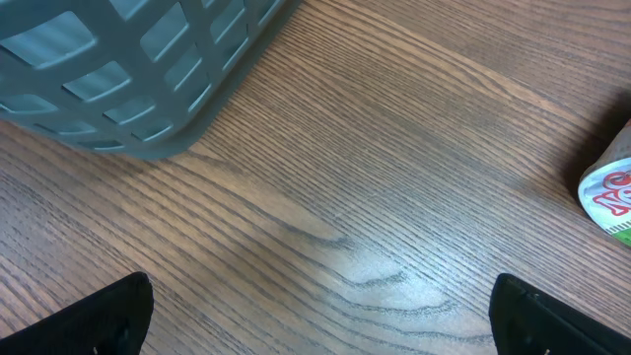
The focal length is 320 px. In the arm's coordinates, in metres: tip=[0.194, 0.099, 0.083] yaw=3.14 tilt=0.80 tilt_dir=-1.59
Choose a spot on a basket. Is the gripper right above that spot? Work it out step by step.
Basket: at (114, 83)
Spot straight below the gripper: (311, 292)
Offset right in the picture ≈ -0.079 m
Offset up in the picture ≈ 0.076 m
Picture right, in the arm's axes = (cos(yaw), sin(yaw)) = (cos(3.14), sin(3.14)) = (-1.000, 0.002)
Picture up, in the arm's axes = (-sin(yaw), cos(yaw)) = (-0.002, -1.000)
Move = offset right × picture right + offset up × picture up = -0.079 × (-1.000, 0.002) + 0.076 × (-0.002, -1.000) = (0.079, -0.076) m
Goal = tip + move = (0.194, 0.099) + (0.079, -0.076) = (0.273, 0.023) m
Length of the move = √(0.079² + (-0.076)²) = 0.110 m
Lined up (within 0.02 m)? 0.110 ≥ 0.02, so no
